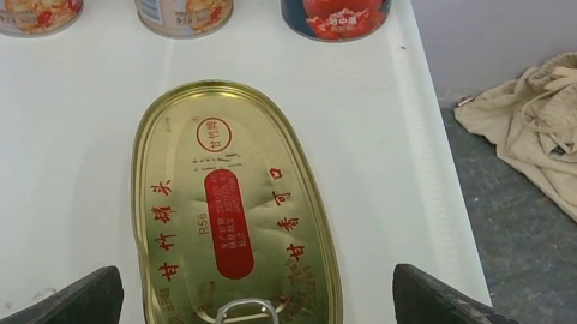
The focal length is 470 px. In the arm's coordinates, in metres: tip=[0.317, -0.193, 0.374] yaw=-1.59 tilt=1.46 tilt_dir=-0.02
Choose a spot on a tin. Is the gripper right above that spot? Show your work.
Tin: at (240, 279)
Where the gripper would land: (253, 294)
Error right in the image ~ -0.005 m
Error up in the image ~ 0.006 m
Image right, in the arm's axes = (cos(yaw), sin(yaw)) = (cos(-1.59), sin(-1.59)) = (-0.019, -1.000)
Image up, in the arm's axes = (-sin(yaw), cos(yaw)) = (1.000, -0.019)
Move = error right * image right + error up * image up = -0.005 * (-0.019, -1.000) + 0.006 * (1.000, -0.019) = (0.006, 0.005) m
Goal = tip + move = (0.317, -0.193) + (0.006, 0.005) = (0.323, -0.188) m
Distance to move = sqrt(0.006**2 + 0.005**2) = 0.008 m
Lined up (within 0.02 m)? 0.008 < 0.02, so yes
